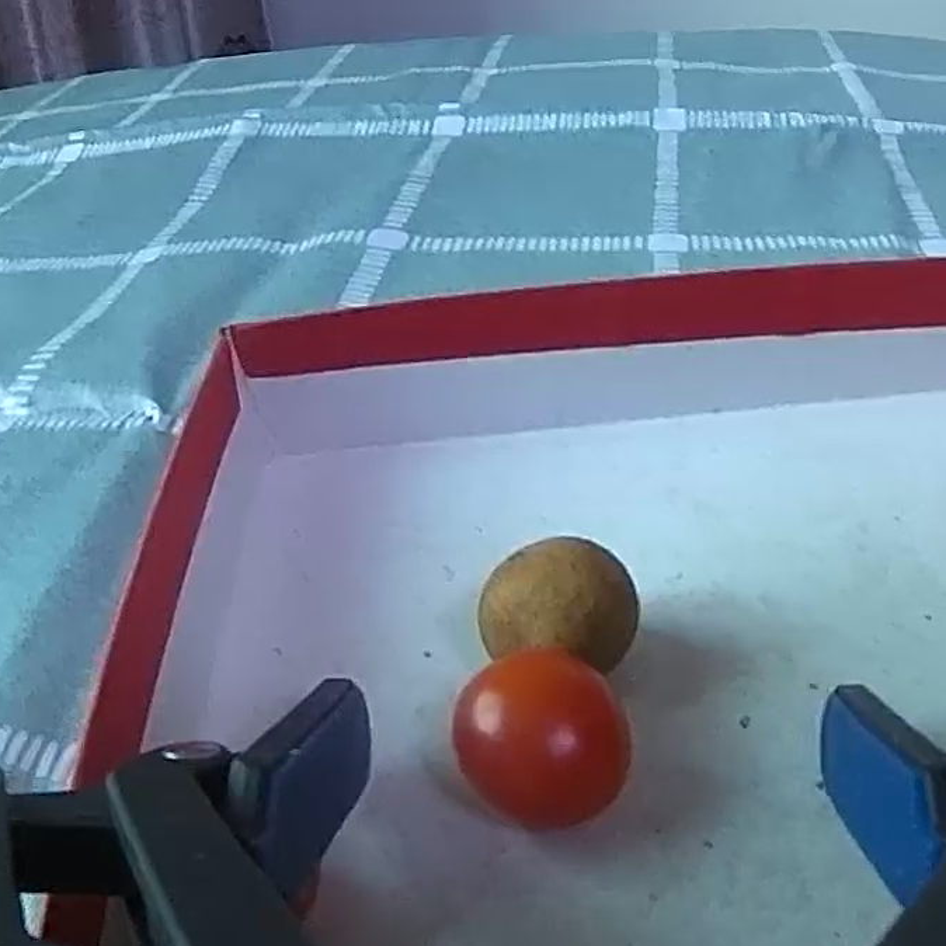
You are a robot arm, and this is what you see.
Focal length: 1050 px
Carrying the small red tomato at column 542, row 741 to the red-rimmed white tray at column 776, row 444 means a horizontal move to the right in the frame.
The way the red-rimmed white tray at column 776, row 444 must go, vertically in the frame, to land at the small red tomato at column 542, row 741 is down.
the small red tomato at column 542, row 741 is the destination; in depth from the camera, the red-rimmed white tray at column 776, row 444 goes closer
